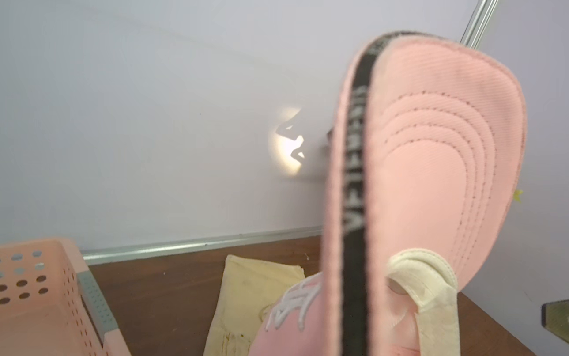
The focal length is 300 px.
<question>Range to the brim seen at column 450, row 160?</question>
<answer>Its depth is about 4.1 inches.</answer>
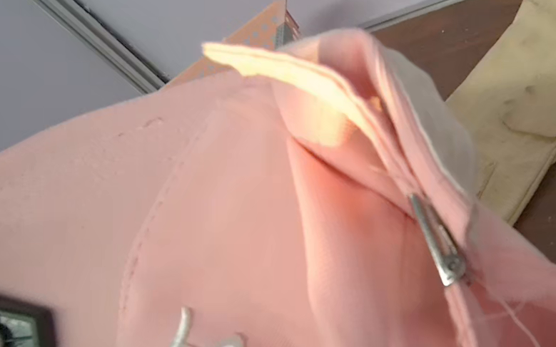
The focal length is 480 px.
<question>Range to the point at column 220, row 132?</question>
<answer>Its depth is about 6.6 inches.</answer>
